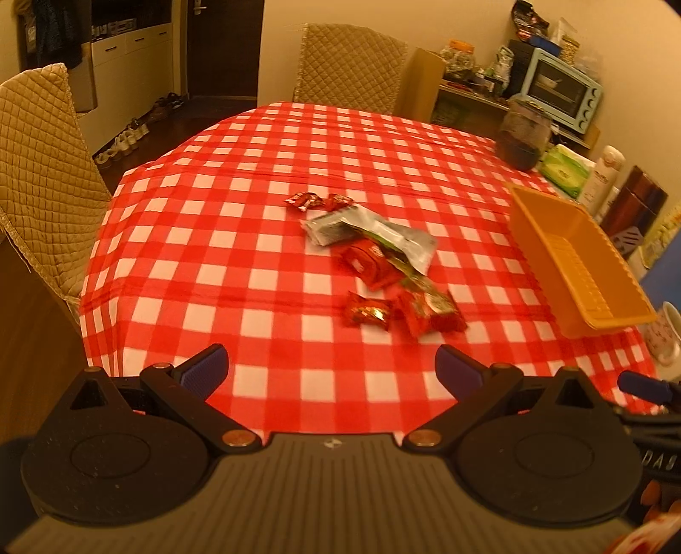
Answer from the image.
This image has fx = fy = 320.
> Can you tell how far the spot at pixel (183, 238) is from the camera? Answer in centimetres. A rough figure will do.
35 cm
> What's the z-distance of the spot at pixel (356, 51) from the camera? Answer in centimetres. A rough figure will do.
107 cm
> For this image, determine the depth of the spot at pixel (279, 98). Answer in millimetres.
1409 mm
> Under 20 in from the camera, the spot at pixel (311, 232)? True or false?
true
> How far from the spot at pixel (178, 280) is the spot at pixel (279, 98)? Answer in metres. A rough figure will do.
1.41 m
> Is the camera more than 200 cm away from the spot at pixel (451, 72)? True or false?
false
